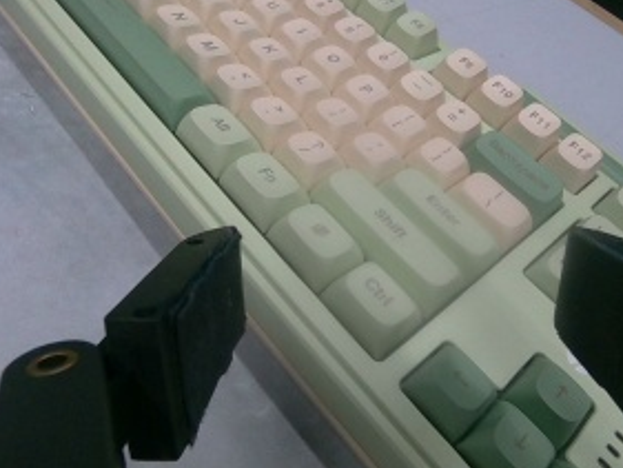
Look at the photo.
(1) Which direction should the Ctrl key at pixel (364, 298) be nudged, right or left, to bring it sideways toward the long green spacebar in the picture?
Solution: Left.
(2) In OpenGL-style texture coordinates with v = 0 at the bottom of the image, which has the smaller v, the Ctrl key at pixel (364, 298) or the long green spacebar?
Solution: The Ctrl key.
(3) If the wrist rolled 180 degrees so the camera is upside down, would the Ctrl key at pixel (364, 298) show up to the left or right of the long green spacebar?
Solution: Left.
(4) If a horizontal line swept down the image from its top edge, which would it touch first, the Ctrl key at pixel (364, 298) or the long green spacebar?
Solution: The long green spacebar.
